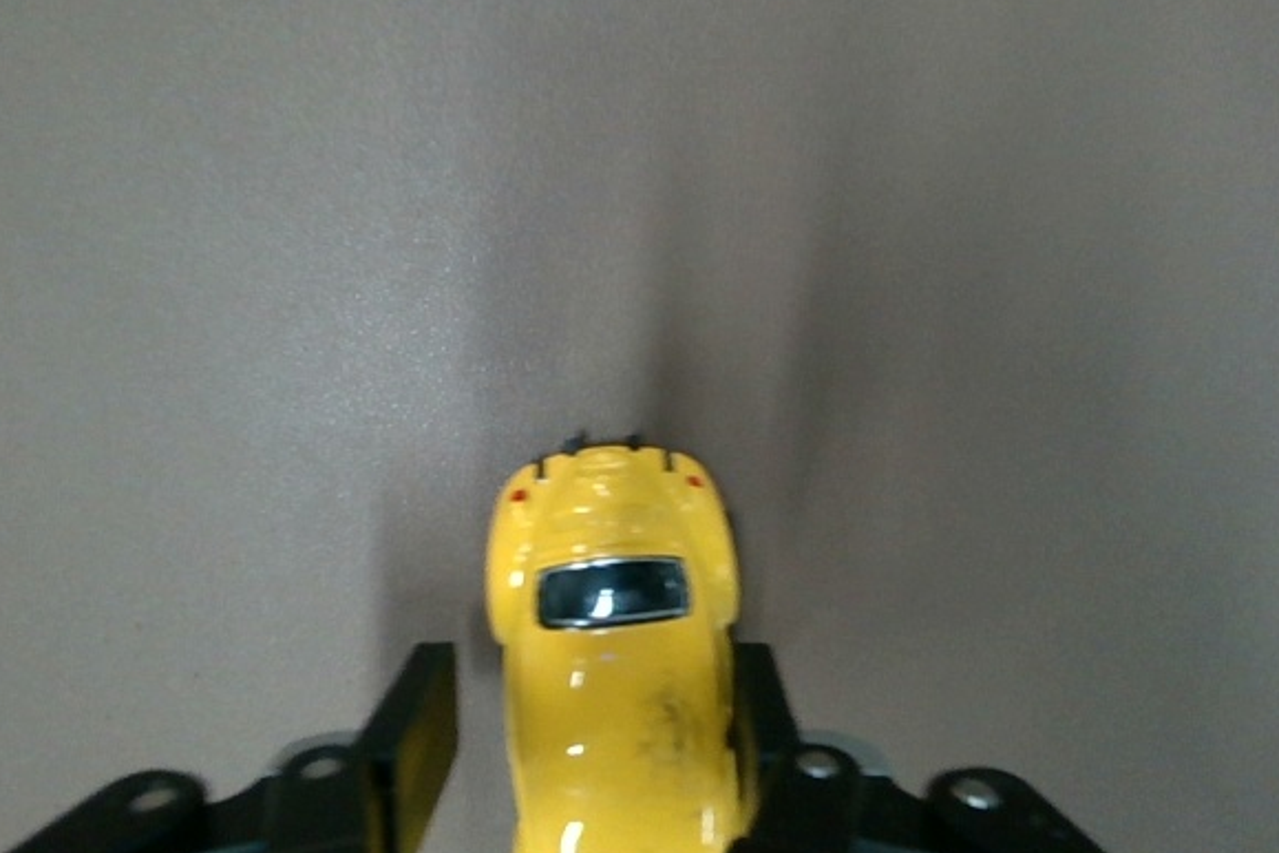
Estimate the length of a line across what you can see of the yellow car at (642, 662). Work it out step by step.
Actual span ~ 3.7 cm
Opposite edges: (505, 669), (730, 659)
Span in the image = sqrt((730 - 505)**2 + (669 - 659)**2) = 225 px
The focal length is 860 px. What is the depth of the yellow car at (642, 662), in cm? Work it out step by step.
Depth = focal length * actual span / span in the image = 860 * 3.7 / 225 = 14.1 cm
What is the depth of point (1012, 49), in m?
0.168
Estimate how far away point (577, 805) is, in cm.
12.9
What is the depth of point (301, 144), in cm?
16.4
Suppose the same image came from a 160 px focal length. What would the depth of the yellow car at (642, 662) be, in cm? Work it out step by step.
Depth = focal length * actual span / span in the image = 160 * 3.7 / 225 = 2.6 cm
